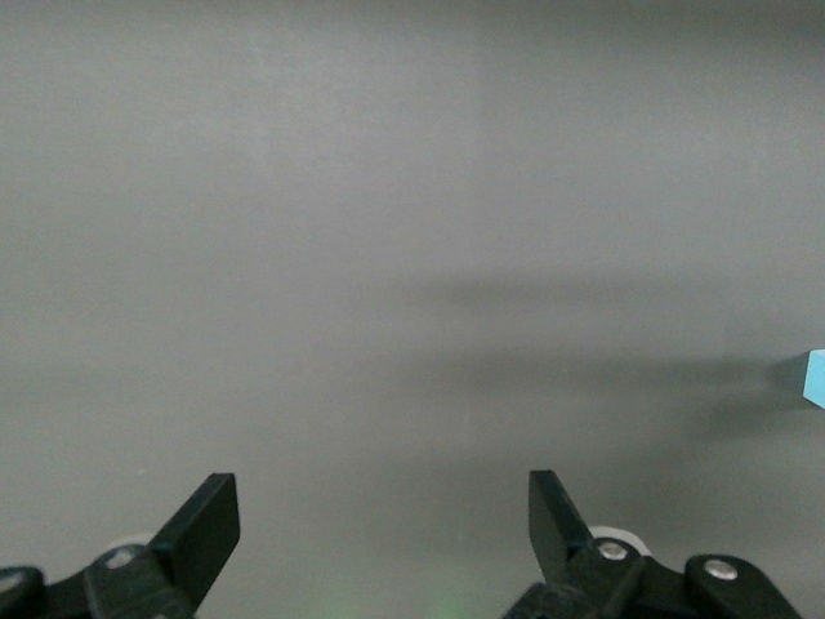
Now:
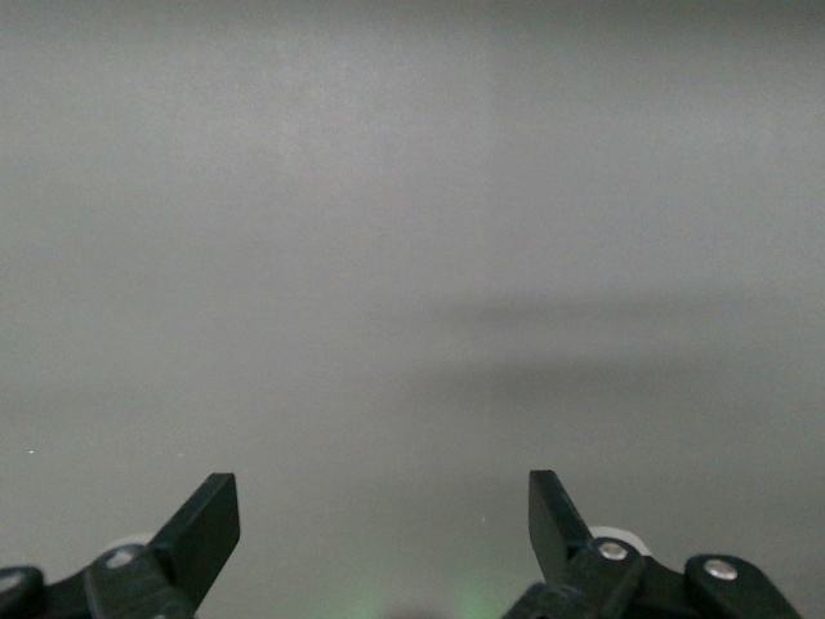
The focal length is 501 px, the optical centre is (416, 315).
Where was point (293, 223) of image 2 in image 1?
[265, 230]
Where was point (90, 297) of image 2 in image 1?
[42, 304]
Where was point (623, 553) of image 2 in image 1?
on the gripper
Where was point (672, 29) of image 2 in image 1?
[667, 36]
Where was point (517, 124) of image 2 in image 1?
[505, 131]
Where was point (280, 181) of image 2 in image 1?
[251, 184]
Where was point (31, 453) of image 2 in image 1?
out of view
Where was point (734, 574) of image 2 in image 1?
on the gripper
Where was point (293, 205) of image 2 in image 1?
[265, 211]
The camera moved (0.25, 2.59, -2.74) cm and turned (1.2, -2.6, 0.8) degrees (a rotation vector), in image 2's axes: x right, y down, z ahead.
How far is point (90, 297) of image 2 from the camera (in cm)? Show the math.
Same point in image 1: (42, 304)
Lens distortion: small
With the camera's turn undone = (42, 304) rotated by (-1.2, 2.6, -0.8) degrees = (76, 320)
Shift in y = 320 − 297 = 23 px
Pixels from centre = 320 − 315 = 5 px
Depth = (focal length × move down − pixels from centre × move ahead) ÷ shift = (501 × 2.59 − 5 × (-2.74)) ÷ 23 = (1297.59 − (-13.7)) ÷ 23 = 1311.29 ÷ 23 = 57.0 cm
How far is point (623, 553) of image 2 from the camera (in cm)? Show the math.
Same point in image 1: it moves with the camera, so can't triangulate
Depth by eye ≈ 10.4 cm
